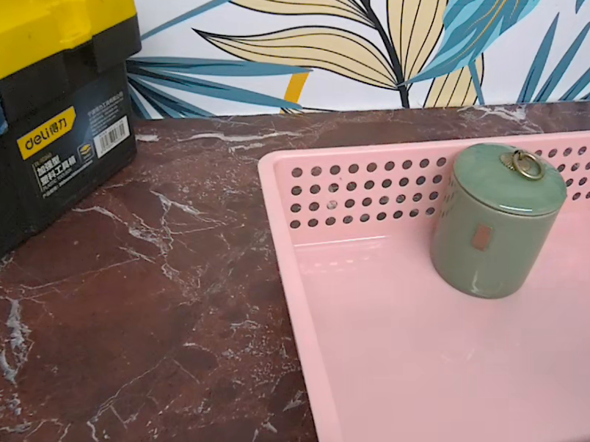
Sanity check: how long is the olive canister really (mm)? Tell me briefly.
around 107 millimeters
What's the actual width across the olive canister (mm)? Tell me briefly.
Around 75 millimeters across.
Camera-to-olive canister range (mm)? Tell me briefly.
About 333 millimeters from the camera.
